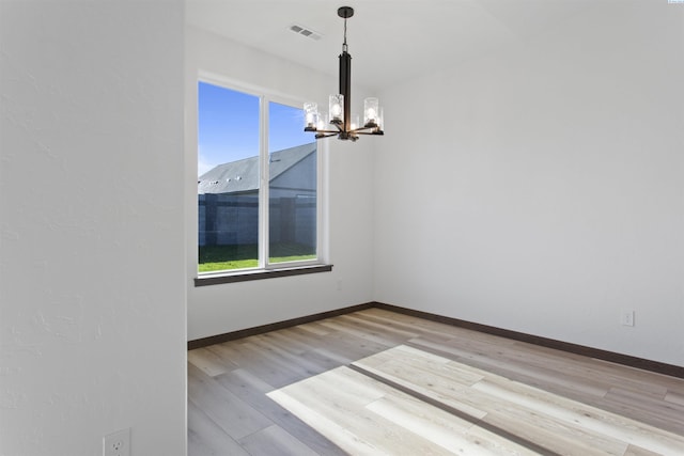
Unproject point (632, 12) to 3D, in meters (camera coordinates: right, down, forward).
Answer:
(2.25, -1.68, 3.00)

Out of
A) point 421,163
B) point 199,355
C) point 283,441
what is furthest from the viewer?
point 421,163

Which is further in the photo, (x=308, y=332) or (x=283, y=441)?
(x=308, y=332)

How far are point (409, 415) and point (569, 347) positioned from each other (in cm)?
191

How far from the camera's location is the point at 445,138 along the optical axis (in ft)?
14.0

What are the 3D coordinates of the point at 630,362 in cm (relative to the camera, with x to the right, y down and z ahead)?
(224, 105, 301)

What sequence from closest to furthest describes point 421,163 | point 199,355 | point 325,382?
1. point 325,382
2. point 199,355
3. point 421,163

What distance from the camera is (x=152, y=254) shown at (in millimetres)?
1457

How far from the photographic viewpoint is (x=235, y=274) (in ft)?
12.1

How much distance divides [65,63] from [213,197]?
2.48 meters

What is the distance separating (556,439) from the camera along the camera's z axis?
1.98 metres

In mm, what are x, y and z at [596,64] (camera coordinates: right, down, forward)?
(2106, -1351, 3195)

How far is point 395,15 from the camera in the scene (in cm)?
321

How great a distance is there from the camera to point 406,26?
3.38 m

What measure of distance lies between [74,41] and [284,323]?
127 inches

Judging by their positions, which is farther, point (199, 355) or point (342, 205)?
point (342, 205)

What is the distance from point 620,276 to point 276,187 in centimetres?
322

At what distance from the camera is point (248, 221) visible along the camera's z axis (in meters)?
3.96

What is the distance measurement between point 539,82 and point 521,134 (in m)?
0.47

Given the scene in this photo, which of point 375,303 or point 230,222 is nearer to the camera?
point 230,222

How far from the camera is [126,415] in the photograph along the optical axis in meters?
1.40

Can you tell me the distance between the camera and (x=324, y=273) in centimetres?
446

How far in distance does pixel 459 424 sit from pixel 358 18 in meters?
3.09
